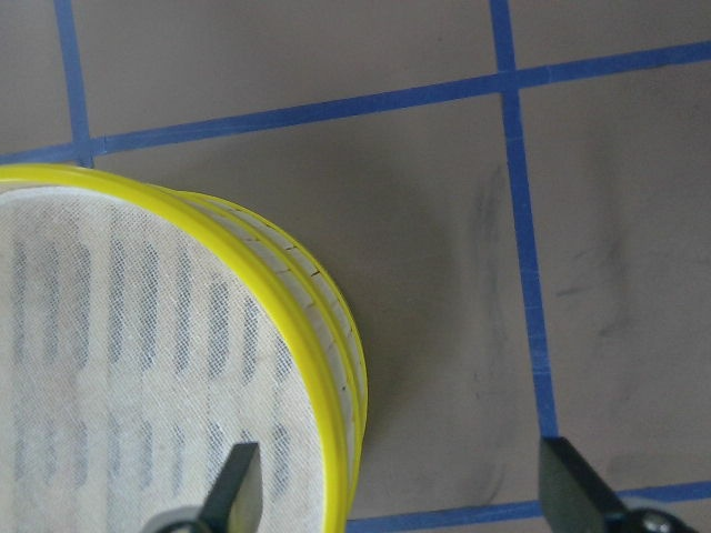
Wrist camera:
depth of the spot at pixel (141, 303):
20.5 centimetres.
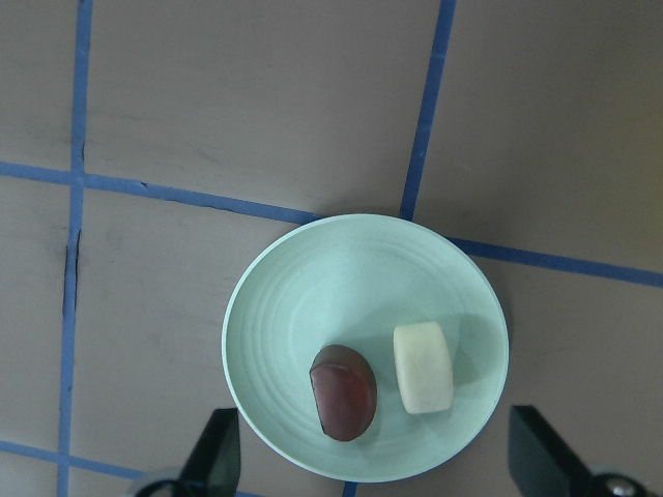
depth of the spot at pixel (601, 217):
32.7 centimetres.
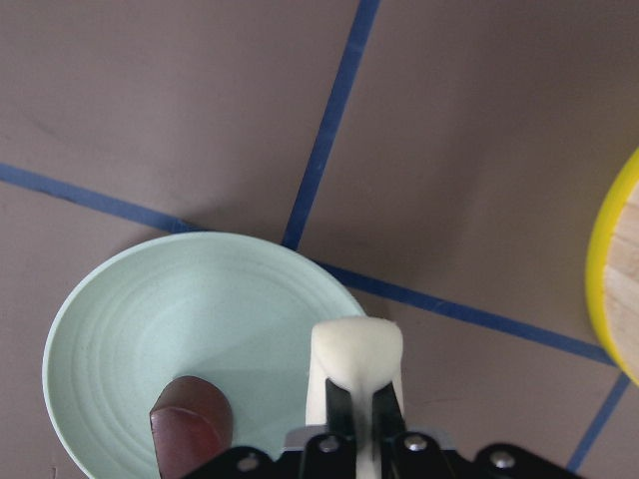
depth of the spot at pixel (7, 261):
26.8 centimetres.
